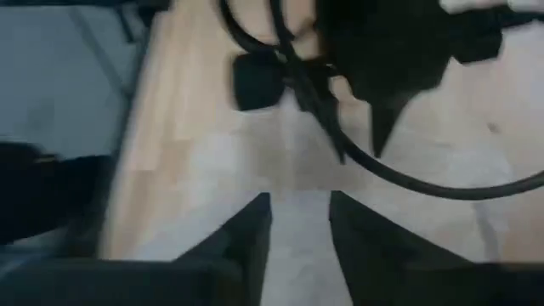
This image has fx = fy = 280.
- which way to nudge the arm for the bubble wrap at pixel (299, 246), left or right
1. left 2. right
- 2
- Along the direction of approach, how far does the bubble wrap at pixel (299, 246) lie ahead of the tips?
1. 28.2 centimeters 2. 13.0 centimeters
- 2
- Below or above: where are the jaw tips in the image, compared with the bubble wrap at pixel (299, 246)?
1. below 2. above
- 2
